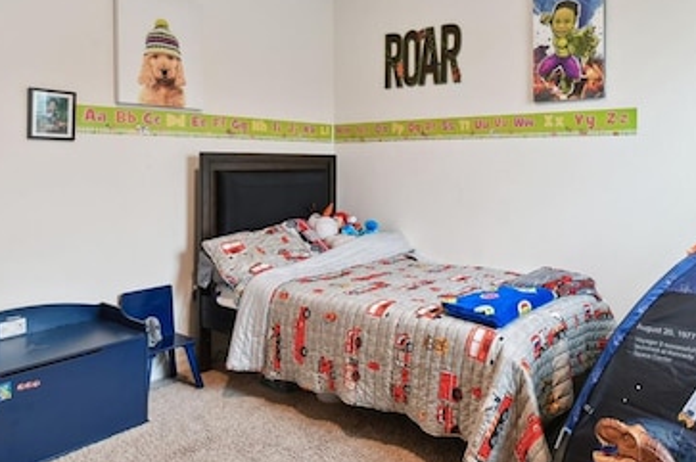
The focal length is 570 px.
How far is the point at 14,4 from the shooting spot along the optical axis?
2.68m

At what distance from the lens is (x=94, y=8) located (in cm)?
293

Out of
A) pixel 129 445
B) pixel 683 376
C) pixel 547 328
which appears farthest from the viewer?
pixel 129 445

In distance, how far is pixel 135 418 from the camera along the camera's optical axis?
2.79 metres

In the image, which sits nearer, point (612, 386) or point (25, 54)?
point (612, 386)

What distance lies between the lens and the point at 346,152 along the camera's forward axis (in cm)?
407

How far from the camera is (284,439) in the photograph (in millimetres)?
2612

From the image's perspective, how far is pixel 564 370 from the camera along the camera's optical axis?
227 centimetres

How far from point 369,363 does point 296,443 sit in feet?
1.44

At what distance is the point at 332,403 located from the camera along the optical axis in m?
2.95

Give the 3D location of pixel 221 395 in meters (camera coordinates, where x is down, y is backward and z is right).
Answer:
(0.81, -3.11, -0.61)

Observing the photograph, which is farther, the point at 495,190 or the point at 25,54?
the point at 495,190

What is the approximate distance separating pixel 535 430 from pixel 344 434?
37.4 inches

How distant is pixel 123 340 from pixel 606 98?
2.56 meters

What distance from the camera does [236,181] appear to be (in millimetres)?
3401

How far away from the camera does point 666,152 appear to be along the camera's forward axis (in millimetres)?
2573

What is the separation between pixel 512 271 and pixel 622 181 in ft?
2.67

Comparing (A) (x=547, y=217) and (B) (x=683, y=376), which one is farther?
(A) (x=547, y=217)

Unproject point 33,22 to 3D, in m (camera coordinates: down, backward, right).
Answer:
(-0.96, -2.75, -1.41)

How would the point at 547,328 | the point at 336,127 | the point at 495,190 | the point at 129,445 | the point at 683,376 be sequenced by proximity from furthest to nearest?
the point at 336,127 → the point at 495,190 → the point at 129,445 → the point at 547,328 → the point at 683,376

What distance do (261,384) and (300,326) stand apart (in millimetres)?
583

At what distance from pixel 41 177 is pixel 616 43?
2.85 metres

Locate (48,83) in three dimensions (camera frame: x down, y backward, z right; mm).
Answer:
(-699, -2820, -1361)
